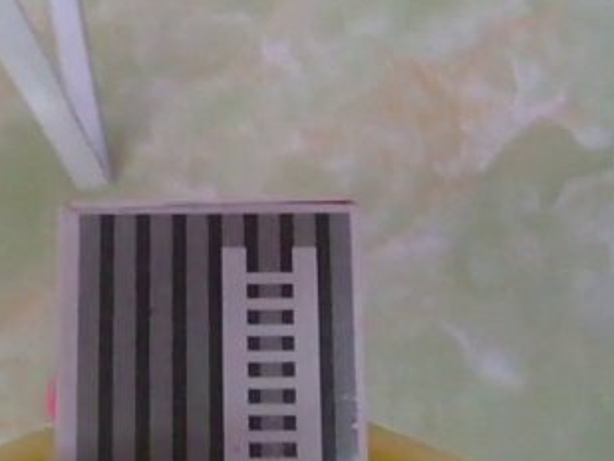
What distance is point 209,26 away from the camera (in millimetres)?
307

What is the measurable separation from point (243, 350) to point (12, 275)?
0.740 feet

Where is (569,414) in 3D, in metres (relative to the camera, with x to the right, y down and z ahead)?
(0.081, 0.057, 0.261)

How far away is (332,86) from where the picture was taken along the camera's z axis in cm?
29.9

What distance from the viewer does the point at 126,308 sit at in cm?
6.6

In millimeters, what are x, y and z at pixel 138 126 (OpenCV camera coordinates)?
(-65, -40, 291)

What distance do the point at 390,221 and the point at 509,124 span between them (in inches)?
2.35

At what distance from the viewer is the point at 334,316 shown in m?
0.068

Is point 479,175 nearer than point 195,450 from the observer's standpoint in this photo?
No

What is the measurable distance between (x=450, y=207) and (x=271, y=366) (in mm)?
225

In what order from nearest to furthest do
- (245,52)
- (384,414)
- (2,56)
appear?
(2,56) < (384,414) < (245,52)

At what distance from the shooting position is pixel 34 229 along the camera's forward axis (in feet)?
0.901

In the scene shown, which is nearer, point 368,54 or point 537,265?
point 537,265

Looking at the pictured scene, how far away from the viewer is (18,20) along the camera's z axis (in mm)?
178

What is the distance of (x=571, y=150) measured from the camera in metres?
0.293

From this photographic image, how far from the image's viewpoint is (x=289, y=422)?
0.066m

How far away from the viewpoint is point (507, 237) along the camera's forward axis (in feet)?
0.921

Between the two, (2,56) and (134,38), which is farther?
(134,38)

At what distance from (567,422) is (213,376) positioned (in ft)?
0.716

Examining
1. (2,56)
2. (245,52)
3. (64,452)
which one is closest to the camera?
(64,452)

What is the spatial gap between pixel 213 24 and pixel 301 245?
256 millimetres

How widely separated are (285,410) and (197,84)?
0.246 m

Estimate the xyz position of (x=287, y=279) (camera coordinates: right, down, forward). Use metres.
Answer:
(-0.002, 0.004, 0.068)
